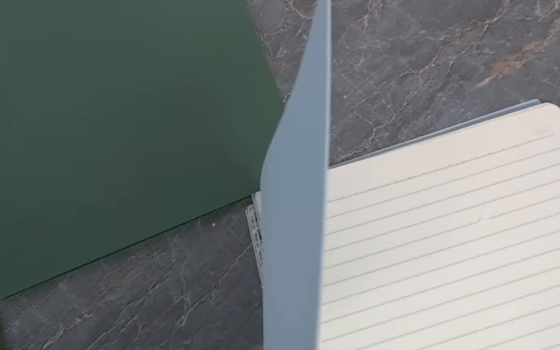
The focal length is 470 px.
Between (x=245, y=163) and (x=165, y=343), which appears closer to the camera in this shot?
(x=165, y=343)

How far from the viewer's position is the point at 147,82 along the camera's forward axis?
0.306 metres

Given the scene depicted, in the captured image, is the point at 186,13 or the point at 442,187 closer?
the point at 442,187

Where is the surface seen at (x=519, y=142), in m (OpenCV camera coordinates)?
(0.142, -0.019, 0.267)

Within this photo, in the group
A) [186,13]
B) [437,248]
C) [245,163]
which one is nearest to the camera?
[437,248]

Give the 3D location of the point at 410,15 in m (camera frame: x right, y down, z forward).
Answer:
(0.088, -0.100, 0.299)

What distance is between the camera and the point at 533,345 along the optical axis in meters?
0.238

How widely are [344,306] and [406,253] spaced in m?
0.043

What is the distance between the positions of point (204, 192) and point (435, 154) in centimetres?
13.8

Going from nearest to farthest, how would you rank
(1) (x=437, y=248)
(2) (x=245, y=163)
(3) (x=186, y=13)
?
(1) (x=437, y=248) < (2) (x=245, y=163) < (3) (x=186, y=13)

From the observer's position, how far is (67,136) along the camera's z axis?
302 mm

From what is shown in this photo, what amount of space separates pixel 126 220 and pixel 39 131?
84 mm

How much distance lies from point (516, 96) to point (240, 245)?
0.187m

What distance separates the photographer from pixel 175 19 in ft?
1.043

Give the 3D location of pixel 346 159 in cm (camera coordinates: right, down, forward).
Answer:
(4.0, -0.9, 27.8)

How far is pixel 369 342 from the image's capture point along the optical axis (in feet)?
0.814

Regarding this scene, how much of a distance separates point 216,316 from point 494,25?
24.0 centimetres

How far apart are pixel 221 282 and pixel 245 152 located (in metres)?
0.071

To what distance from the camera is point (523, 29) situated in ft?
0.942

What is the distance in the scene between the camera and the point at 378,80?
290 millimetres

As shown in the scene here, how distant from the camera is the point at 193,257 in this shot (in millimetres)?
274

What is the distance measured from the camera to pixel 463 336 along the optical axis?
24.3 centimetres
